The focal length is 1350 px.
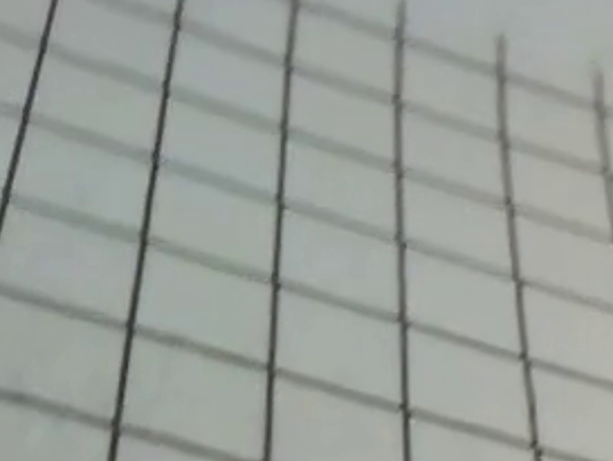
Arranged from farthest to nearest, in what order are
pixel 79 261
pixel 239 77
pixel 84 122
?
pixel 239 77, pixel 84 122, pixel 79 261

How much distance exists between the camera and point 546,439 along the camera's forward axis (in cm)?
48.3

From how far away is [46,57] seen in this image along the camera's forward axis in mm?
507

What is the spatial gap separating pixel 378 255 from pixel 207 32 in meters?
0.120

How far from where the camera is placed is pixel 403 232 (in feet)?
1.731

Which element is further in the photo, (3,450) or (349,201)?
(349,201)

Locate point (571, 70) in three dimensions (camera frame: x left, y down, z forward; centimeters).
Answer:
(-12.0, -7.2, 65.4)

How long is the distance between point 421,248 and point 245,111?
0.283ft

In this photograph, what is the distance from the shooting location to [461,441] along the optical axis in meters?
0.464

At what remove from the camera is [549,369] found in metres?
0.509

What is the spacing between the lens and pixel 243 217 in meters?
0.495

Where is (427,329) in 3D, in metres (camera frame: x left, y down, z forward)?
(-0.044, 0.036, 0.496)

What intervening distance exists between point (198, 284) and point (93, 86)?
0.095 metres

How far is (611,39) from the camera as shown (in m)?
0.649

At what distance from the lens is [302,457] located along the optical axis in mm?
429

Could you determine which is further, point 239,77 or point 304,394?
point 239,77

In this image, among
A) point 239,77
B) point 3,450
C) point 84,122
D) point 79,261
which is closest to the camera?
point 3,450

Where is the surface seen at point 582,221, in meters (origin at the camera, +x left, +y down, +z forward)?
(-0.113, -0.003, 0.581)

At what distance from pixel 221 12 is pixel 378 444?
0.210 metres

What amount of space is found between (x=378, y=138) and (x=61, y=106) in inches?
5.30

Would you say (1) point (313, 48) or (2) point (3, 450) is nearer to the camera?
(2) point (3, 450)

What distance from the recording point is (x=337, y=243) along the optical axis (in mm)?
507

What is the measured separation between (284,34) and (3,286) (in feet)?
0.663
